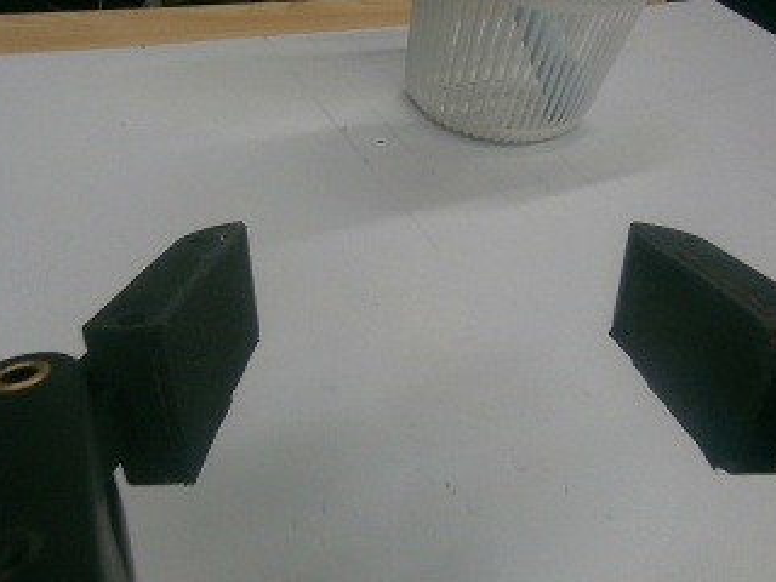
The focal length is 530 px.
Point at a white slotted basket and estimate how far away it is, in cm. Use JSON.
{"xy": [508, 56], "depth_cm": 27.7}
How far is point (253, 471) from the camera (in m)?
0.166
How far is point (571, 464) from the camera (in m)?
0.189
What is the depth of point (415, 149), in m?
0.305
